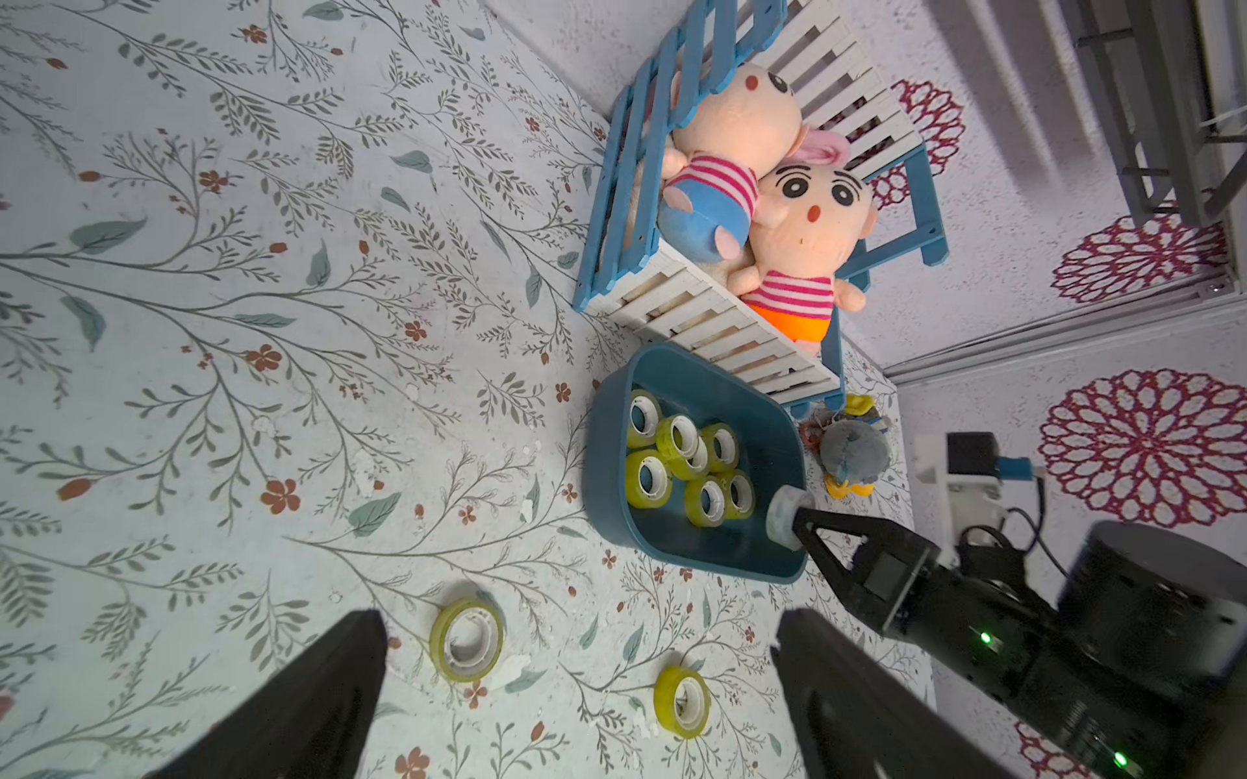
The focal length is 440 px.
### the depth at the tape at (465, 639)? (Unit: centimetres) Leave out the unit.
28.7

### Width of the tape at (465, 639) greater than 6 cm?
no

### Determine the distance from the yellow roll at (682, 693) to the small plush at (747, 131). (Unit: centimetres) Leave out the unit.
46.9

